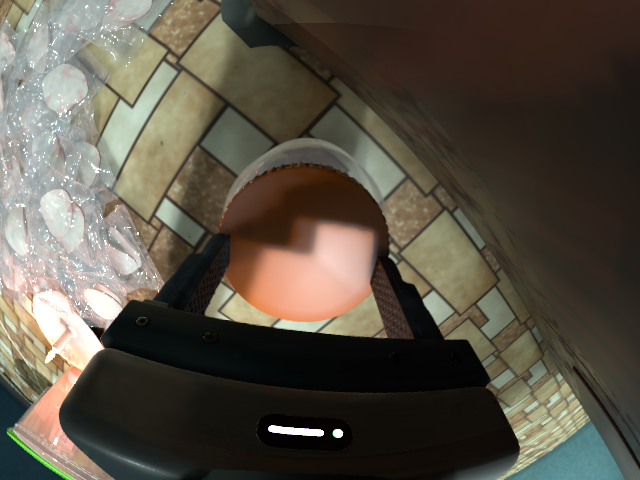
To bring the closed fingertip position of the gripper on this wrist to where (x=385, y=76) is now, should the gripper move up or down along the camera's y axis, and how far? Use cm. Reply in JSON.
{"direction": "up", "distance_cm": 10.4}

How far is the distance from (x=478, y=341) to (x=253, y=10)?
1.836 ft

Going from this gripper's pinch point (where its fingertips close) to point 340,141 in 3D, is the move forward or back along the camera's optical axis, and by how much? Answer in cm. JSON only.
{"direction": "forward", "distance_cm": 10.4}

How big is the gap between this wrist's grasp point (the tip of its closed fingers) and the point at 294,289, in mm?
22

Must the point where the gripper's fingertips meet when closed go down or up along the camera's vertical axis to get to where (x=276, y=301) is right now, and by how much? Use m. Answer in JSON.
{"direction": "down", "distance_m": 0.028}

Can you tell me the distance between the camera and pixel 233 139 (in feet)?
0.859

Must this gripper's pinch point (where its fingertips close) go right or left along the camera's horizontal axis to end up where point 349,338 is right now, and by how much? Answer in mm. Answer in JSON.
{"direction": "right", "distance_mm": 19}

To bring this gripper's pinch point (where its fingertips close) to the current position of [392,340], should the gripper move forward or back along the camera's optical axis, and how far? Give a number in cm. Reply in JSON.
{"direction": "back", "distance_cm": 8.6}

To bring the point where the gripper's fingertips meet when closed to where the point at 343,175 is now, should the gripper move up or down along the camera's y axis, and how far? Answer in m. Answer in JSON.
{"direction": "up", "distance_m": 0.048}

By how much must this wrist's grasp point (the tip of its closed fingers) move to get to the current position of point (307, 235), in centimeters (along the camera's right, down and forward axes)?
(0.3, -1.4, -0.6)

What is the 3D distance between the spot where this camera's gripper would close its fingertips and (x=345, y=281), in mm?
31

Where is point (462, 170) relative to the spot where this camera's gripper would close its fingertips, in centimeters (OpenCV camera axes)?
(10.7, -5.9, 0.3)

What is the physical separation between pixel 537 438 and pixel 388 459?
58.55 inches

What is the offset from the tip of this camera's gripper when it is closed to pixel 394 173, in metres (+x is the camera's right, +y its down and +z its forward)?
(0.090, -0.083, 0.118)

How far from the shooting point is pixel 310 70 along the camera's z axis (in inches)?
9.29

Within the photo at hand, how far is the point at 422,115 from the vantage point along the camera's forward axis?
0.471 feet

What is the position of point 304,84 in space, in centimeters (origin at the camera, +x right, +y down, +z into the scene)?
(-1.5, -15.3, 24.2)

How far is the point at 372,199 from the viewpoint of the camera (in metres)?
0.150

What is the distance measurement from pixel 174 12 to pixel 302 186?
266mm

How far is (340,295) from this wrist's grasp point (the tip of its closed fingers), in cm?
3.6
